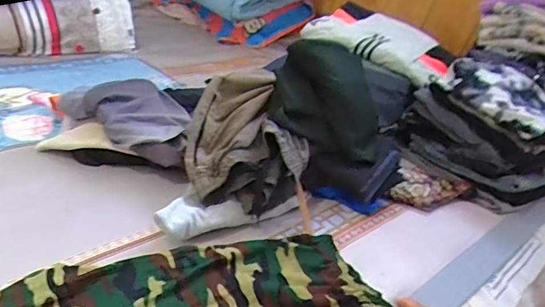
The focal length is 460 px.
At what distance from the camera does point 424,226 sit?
2.521 ft

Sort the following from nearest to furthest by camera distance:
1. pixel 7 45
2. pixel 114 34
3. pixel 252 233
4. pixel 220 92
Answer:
pixel 252 233
pixel 220 92
pixel 7 45
pixel 114 34

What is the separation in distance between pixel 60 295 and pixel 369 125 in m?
0.536

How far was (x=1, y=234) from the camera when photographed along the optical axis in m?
0.677

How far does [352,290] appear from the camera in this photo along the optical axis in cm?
56.3

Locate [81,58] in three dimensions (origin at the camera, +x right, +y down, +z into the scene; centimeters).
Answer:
(-52.2, -26.0, 125.3)

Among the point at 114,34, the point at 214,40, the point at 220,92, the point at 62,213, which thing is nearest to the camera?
the point at 62,213

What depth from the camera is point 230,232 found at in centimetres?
65.4

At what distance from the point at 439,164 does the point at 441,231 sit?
0.182m

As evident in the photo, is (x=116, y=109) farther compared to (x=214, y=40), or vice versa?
(x=214, y=40)

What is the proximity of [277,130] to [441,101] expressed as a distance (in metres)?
0.417

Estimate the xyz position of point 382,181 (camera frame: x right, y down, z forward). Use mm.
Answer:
(183, 46, 760)

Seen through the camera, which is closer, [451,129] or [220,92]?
[220,92]

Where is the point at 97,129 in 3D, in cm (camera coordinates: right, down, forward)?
(-29.6, -4.1, 77.4)

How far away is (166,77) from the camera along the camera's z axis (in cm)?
116.0

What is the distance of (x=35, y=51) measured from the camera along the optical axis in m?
1.228

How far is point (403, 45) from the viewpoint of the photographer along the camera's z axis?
3.717ft

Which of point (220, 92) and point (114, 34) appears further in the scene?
point (114, 34)

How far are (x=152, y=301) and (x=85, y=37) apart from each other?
3.212 feet

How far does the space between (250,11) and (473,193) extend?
102.5 cm

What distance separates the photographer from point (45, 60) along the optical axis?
1.223 meters

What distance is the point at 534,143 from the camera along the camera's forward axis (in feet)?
2.648

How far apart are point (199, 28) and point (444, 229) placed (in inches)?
48.11
